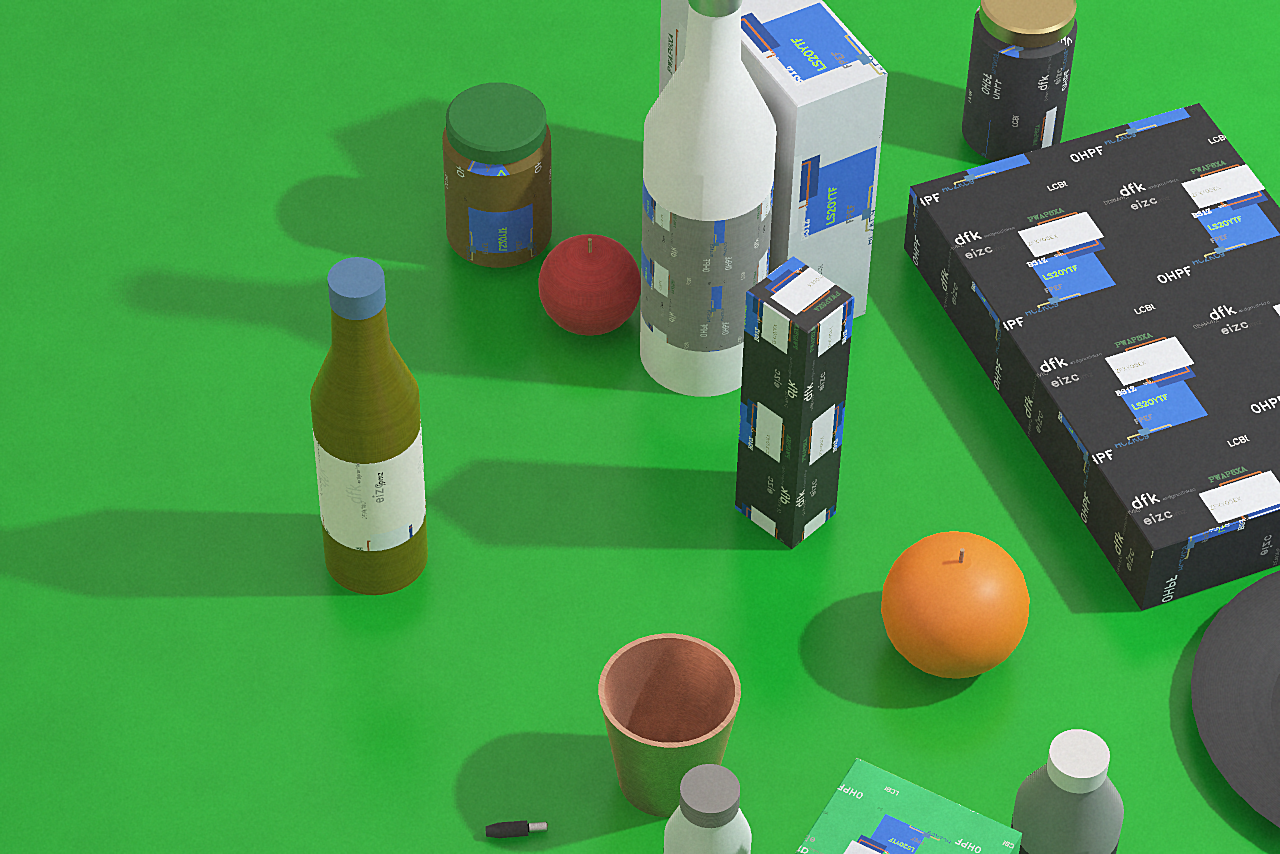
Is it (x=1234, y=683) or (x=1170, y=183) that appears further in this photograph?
(x=1170, y=183)

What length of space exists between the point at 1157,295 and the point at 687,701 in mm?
408

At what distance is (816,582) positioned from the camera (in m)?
1.917

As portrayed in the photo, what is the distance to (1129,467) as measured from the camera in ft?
6.248

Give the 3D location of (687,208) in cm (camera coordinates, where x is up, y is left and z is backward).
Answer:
(12.5, -2.7, -189.6)

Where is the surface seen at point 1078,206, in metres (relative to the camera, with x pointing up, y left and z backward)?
(0.136, -0.271, -2.046)

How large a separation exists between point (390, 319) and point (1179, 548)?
51.1 cm

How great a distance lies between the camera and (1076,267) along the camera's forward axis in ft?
6.597

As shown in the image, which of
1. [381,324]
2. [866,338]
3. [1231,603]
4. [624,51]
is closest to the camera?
[381,324]

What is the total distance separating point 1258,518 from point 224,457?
0.607 m

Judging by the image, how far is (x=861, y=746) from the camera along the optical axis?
1840 mm

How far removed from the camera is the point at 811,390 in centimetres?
183.7

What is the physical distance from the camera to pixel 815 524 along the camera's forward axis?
193.8 centimetres

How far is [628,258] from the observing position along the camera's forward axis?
2.021m

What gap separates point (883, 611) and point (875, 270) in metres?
0.307

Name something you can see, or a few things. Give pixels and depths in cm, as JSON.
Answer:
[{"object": "jar", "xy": [497, 175], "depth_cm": 201.5}, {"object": "bottle", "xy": [1070, 800], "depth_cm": 165.7}]

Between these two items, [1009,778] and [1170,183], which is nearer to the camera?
[1009,778]

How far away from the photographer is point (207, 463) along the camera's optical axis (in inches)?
77.63
